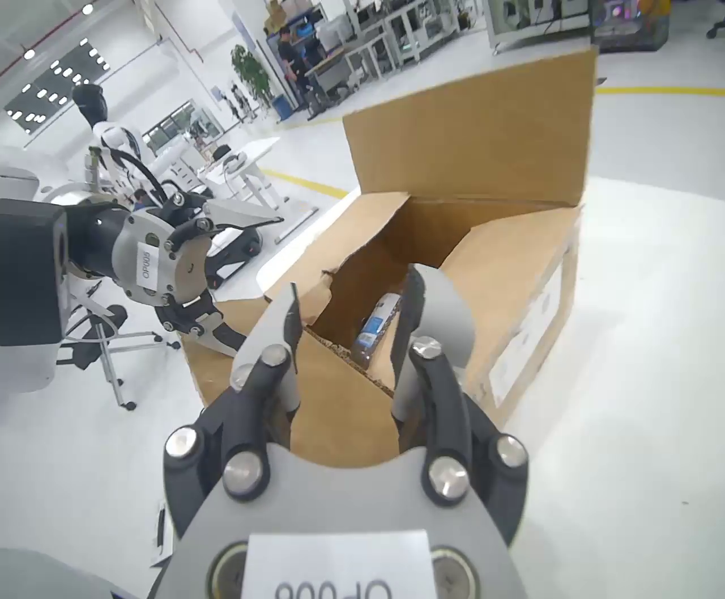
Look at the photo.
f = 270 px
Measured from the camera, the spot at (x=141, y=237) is 0.199 metres away.
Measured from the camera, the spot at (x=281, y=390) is 0.083 metres away.
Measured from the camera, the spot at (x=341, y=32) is 4.361 metres away.
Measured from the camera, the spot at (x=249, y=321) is 0.294 metres away.
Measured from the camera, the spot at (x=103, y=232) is 0.203 metres away.
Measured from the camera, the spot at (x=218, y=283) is 2.234 metres away.
